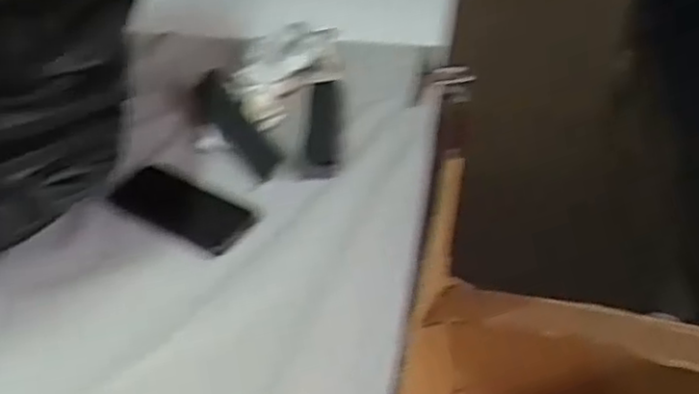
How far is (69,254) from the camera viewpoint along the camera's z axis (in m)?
0.754

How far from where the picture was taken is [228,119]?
2.897ft

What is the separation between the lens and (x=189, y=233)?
0.815 metres

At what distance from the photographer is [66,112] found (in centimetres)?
76.1

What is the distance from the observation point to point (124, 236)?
2.526 ft

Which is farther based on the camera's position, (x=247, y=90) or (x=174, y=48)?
(x=174, y=48)

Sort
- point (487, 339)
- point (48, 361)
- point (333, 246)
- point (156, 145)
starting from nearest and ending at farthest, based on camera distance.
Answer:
point (48, 361) < point (333, 246) < point (156, 145) < point (487, 339)

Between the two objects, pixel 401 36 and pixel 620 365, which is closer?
pixel 620 365

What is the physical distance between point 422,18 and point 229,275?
57.8 cm

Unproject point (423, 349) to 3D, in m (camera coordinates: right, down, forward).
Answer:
(0.110, 0.226, 1.072)

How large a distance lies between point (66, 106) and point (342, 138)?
297 millimetres

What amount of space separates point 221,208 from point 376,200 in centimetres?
17.5

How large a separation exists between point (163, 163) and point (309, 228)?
0.209m

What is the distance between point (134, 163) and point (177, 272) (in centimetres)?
20.2

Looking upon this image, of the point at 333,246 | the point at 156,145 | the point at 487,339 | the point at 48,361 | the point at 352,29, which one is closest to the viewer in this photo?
the point at 48,361

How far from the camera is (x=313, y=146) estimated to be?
2.798 feet

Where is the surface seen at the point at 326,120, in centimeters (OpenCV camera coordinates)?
(-2.7, -9.2, 88.3)

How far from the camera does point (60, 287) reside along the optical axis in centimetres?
71.9

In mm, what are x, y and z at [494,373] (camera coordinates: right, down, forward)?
(209, 253, 1031)

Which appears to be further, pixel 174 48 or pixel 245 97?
pixel 174 48

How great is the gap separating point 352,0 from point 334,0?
32mm

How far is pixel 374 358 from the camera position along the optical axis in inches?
24.47

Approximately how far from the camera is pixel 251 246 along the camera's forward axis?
29.60 inches
